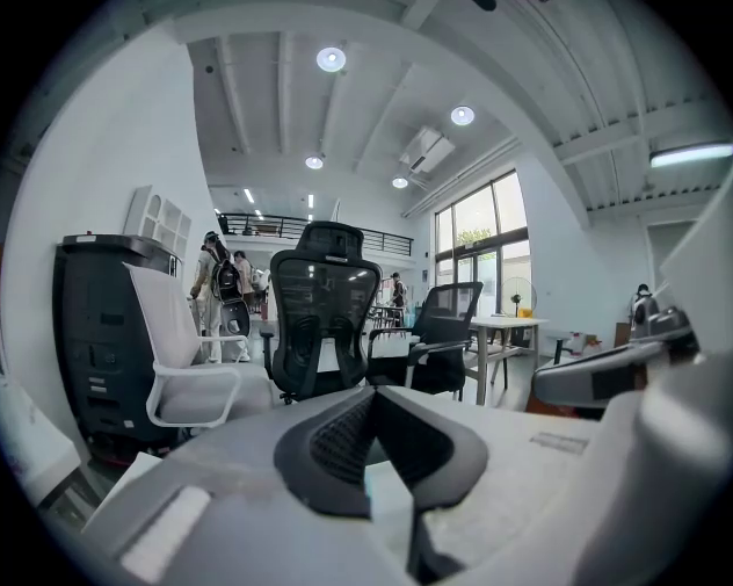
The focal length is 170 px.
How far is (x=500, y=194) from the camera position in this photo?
3391mm

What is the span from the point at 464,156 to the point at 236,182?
6.77 m

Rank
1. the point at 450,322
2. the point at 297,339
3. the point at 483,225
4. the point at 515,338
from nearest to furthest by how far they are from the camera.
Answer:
the point at 297,339
the point at 450,322
the point at 515,338
the point at 483,225

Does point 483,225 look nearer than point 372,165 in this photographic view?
Yes

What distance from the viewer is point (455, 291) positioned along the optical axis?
990 millimetres

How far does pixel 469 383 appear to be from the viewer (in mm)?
1598

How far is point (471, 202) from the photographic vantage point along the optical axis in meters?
4.24

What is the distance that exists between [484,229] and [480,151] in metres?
1.93

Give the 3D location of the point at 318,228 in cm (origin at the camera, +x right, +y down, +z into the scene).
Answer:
(-20.4, -27.7, 70.7)

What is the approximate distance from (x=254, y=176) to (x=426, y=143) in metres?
5.14

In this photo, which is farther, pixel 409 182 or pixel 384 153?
pixel 409 182

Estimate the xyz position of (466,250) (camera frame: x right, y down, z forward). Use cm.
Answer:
(277.0, -120.2, 439.5)

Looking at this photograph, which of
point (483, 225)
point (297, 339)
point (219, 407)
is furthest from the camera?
point (483, 225)

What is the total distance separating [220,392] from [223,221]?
663.7cm

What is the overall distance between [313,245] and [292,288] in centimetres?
20.1

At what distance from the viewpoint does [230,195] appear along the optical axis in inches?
183.97

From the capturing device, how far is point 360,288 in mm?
824

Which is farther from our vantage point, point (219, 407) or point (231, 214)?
point (231, 214)

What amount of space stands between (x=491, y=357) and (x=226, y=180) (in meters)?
7.55

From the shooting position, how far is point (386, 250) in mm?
5944

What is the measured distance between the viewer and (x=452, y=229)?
15.986 feet

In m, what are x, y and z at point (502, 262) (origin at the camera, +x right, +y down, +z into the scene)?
(3.210, -0.730, 3.493)

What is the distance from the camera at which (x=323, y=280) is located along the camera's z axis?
73.8 centimetres
